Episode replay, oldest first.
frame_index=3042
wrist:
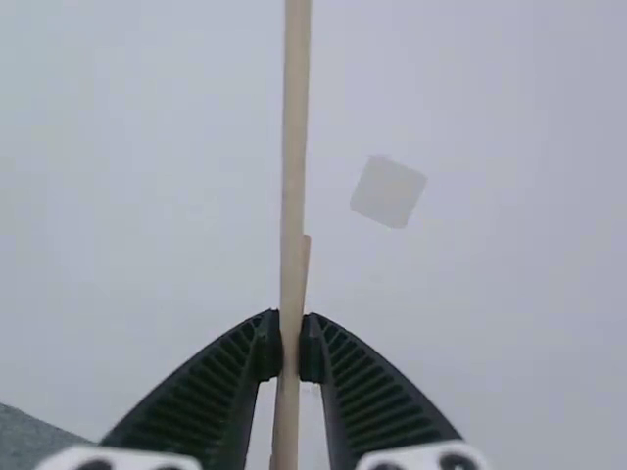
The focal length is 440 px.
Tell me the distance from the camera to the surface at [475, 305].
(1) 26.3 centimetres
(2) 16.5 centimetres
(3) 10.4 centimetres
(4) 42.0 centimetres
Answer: 4
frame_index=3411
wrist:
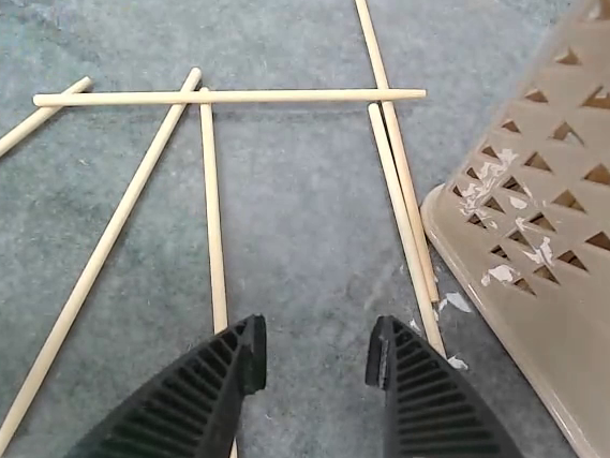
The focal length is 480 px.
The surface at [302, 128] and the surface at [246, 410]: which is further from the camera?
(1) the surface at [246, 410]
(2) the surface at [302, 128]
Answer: 2
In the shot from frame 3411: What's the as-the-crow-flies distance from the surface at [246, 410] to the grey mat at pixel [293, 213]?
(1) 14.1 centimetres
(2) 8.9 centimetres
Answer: 2
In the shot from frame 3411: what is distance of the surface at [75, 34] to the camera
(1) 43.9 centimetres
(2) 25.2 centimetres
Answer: 2
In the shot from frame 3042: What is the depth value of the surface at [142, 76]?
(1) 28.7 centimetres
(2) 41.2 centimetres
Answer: 2
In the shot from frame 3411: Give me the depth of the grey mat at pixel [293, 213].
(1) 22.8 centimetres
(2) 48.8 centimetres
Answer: 1
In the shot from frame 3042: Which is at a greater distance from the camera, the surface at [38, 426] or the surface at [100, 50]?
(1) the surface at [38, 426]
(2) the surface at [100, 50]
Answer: 1
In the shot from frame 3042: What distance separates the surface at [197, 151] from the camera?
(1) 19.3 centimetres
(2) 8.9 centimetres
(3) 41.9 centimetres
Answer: 3
